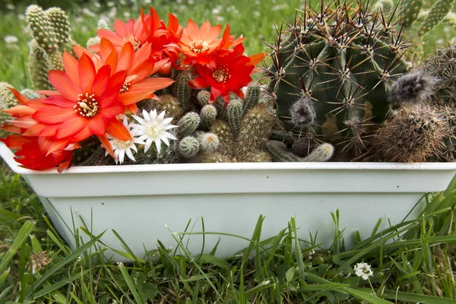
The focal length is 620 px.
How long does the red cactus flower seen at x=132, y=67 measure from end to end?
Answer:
~7.9 cm
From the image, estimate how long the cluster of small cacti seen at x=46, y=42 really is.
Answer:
~7.2 cm
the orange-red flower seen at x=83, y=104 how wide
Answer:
~8.0 cm
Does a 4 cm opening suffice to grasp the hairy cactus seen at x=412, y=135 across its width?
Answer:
no
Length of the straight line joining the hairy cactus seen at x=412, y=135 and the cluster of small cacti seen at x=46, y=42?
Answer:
~31.5 cm
